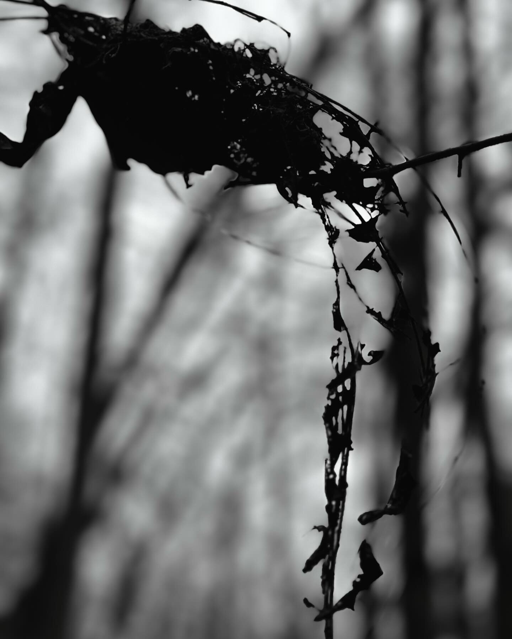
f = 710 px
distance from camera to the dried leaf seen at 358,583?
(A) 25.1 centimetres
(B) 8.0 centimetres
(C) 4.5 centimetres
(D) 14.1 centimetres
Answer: A
